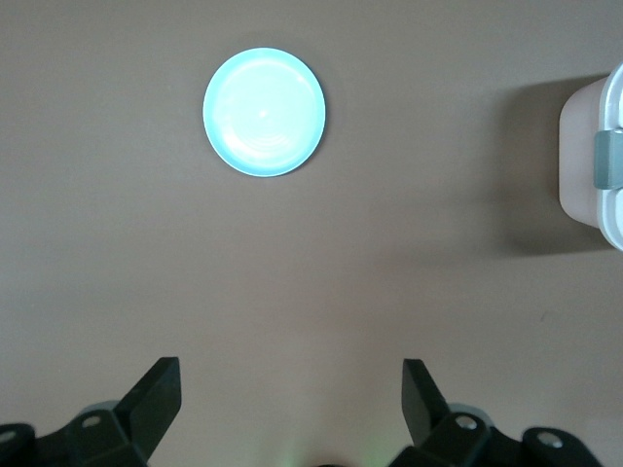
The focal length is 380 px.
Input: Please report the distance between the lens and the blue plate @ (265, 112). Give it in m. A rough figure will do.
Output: 0.57
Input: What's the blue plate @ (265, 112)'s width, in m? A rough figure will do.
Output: 0.18
